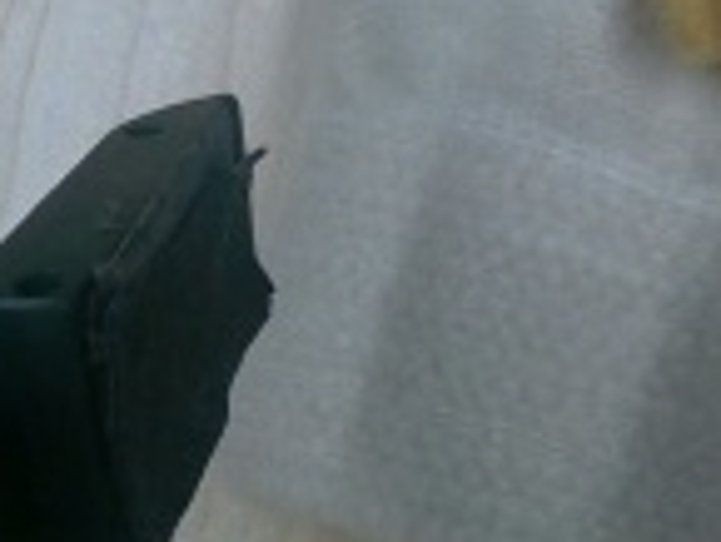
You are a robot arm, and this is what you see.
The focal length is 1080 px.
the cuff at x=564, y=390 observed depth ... 12.2 centimetres
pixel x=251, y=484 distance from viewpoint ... 13.5 centimetres
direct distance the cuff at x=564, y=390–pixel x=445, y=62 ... 4.2 centimetres
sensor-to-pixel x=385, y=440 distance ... 12.8 centimetres
